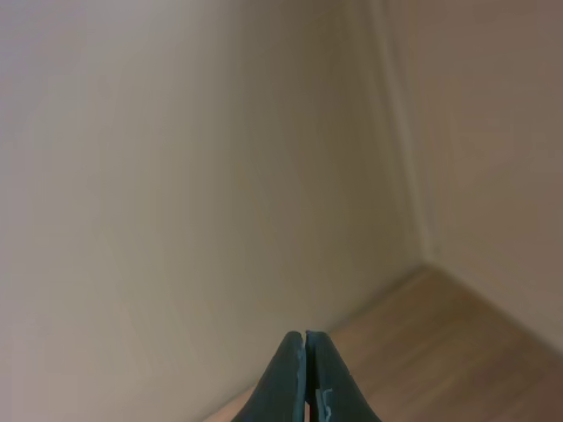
1. Distance of pixel <488, 120> from the lens?
[A] 41.8 cm [B] 29.2 cm [C] 20.4 cm
A
2. I'm wondering how far pixel <147, 351> is from pixel <20, 397>.
[A] 15.4 cm [B] 28.2 cm
A
3. What's the range from the camera to pixel <183, 293>?
[A] 77.3 cm [B] 53.9 cm
B
